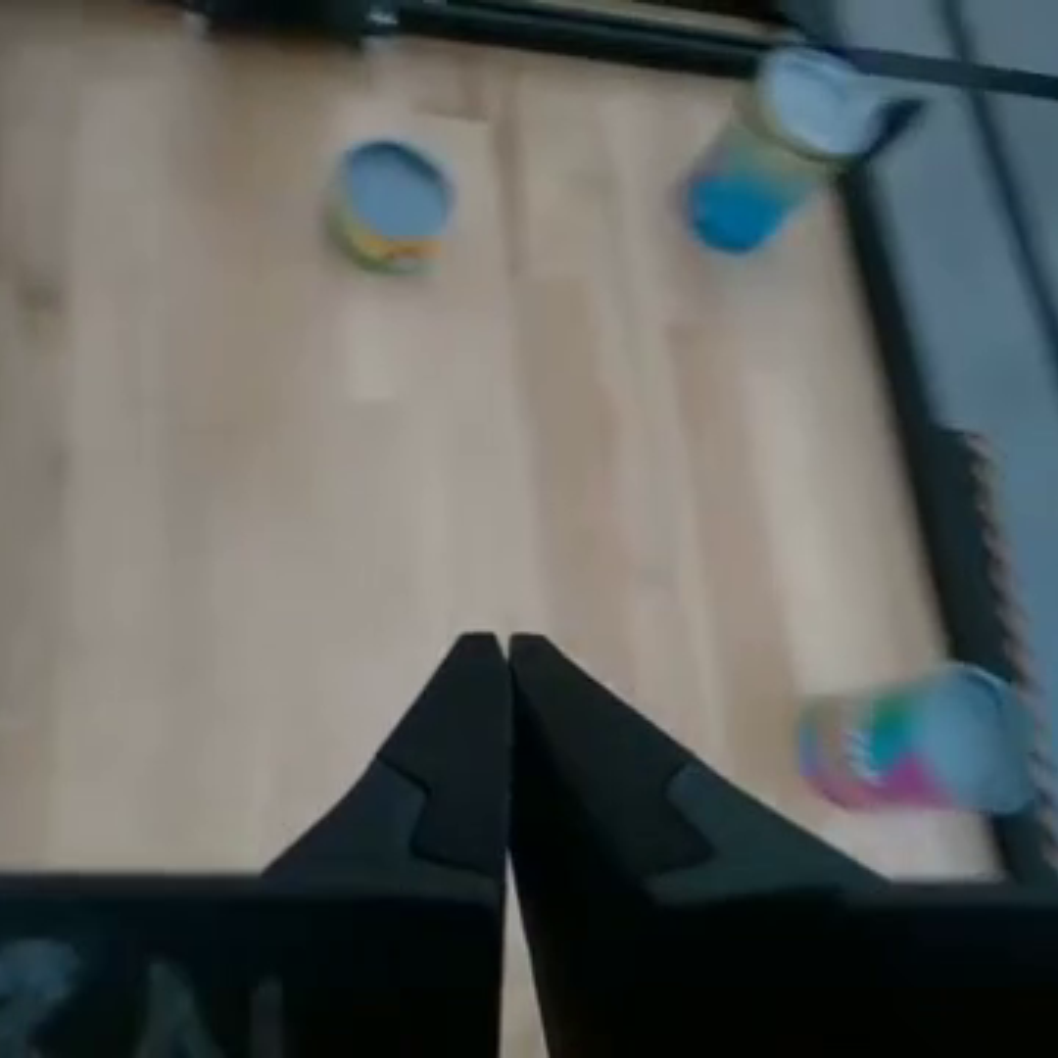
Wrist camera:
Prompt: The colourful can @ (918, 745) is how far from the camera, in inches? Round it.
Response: 17

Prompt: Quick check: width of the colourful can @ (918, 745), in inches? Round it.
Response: 2

